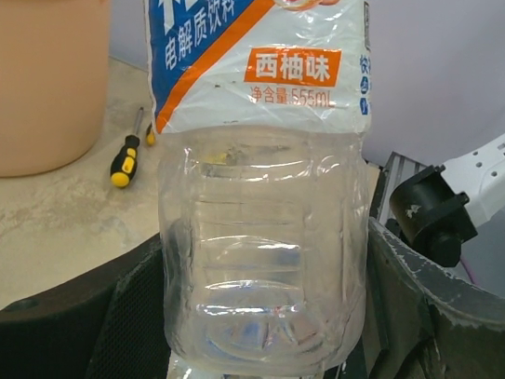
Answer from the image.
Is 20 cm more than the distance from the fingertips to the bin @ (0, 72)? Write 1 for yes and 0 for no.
0
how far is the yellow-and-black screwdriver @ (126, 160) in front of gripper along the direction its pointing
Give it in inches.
The fingertips would come level with the yellow-and-black screwdriver @ (126, 160) after a forward move of 10.2 in.
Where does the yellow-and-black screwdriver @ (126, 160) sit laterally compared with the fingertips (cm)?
To be in line with the yellow-and-black screwdriver @ (126, 160), the fingertips should slide 21.2 cm to the left.
